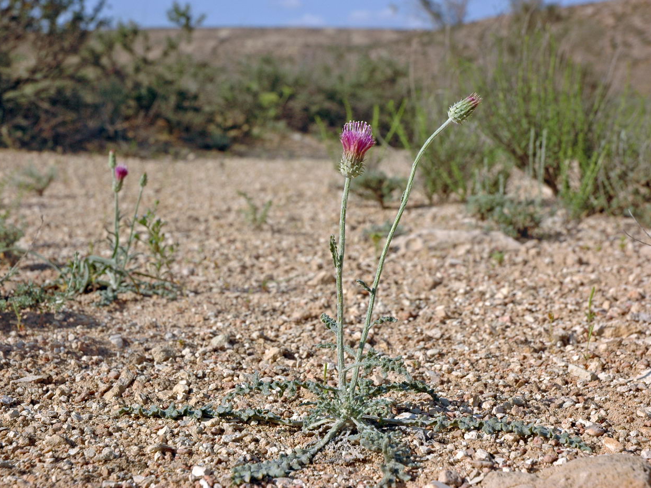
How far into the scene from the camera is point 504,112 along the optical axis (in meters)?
4.68

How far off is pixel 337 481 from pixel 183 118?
7.76 m

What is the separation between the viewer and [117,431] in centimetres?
194

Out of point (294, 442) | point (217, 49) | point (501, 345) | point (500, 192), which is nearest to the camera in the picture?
point (294, 442)

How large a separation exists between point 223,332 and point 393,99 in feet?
28.5

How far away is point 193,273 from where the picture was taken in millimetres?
3518

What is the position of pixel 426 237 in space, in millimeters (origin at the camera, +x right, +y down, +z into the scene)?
(658, -41, 4004)

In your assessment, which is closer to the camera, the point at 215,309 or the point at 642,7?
the point at 215,309

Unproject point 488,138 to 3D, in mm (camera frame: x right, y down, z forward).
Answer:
(1312, -851, 4941)

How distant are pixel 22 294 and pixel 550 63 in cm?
373

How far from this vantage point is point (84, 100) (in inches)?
318

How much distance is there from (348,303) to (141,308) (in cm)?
100

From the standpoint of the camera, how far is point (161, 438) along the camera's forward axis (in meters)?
1.90

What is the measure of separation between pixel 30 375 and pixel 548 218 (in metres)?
3.49

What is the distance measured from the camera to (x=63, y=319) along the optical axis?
2725 millimetres

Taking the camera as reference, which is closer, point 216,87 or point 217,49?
point 216,87

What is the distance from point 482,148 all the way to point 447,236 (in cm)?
150

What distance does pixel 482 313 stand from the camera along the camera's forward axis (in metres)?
2.92

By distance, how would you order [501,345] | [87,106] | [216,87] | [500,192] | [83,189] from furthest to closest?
1. [216,87]
2. [87,106]
3. [83,189]
4. [500,192]
5. [501,345]

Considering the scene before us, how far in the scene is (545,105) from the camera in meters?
4.57

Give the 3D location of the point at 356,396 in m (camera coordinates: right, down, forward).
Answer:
(0.10, 0.47, 1.89)

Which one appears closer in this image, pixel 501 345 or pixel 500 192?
pixel 501 345

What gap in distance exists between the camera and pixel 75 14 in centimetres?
773
